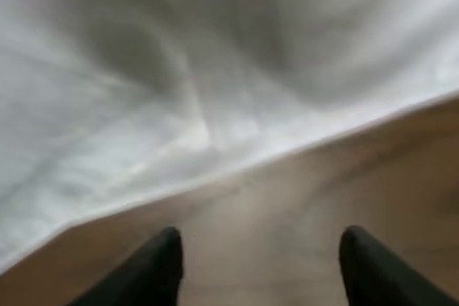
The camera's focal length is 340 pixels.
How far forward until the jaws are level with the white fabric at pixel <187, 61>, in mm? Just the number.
65
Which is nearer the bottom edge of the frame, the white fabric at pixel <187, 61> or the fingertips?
the fingertips
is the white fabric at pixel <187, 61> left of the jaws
yes
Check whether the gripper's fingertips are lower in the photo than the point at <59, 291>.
no
